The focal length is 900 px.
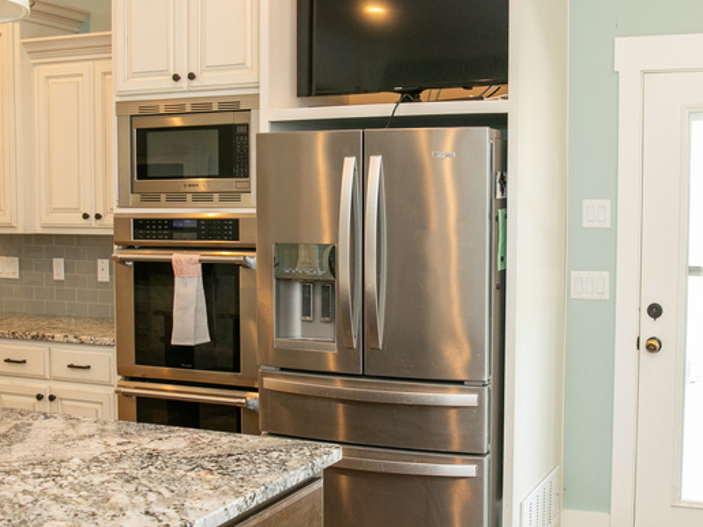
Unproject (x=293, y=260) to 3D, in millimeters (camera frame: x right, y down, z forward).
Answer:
(-203, -9, 3234)

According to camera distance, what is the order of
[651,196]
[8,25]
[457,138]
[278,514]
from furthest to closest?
[8,25] → [651,196] → [457,138] → [278,514]

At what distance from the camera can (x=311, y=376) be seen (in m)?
3.22

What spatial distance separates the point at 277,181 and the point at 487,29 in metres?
0.92

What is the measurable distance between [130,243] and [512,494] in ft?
6.04

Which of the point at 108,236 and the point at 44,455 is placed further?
the point at 108,236

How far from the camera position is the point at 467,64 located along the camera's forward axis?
3198 millimetres

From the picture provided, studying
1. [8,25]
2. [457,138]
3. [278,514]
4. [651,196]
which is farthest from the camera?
[8,25]

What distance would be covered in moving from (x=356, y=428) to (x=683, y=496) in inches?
55.6

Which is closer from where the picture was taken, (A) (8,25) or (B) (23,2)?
(B) (23,2)

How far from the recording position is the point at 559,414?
3600mm

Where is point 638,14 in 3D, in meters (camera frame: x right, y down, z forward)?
(1.14, -0.99, 3.48)

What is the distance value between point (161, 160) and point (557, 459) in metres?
2.02

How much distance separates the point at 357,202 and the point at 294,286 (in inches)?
16.4

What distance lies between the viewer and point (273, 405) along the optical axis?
331 cm

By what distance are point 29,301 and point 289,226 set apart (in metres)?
2.23

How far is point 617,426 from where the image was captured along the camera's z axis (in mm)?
3575

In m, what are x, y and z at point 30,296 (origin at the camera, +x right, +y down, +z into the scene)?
(-1.68, 0.17, 4.87)

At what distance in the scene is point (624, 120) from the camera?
3.51 meters

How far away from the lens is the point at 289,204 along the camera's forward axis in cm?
322

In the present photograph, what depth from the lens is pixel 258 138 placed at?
3275 millimetres

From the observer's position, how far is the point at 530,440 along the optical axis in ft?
10.6

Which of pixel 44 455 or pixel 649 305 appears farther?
pixel 649 305
